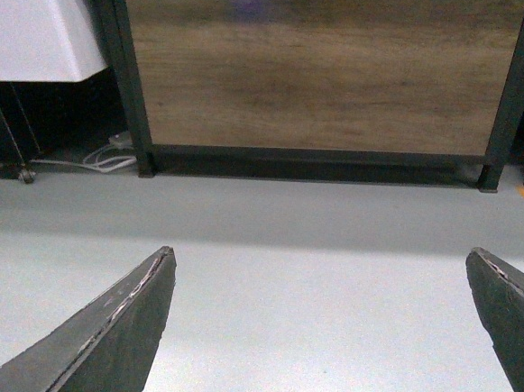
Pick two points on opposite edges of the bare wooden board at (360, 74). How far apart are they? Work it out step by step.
Real size ≈ 95.2 cm
Opposite edges: (139, 71), (506, 76)
Size in pixels = sqrt((506 - 139)^2 + (76 - 71)^2) = 367 px
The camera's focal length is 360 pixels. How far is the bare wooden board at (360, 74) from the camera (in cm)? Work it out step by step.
Depth = focal length * real size / size in pixels = 360 * 95.2 / 367 = 93.4 cm
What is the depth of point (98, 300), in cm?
7.7
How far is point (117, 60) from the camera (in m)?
0.96
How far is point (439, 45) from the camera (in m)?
0.86
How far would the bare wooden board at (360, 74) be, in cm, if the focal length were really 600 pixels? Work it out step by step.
Depth = focal length * real size / size in pixels = 600 * 95.2 / 367 = 155.6 cm
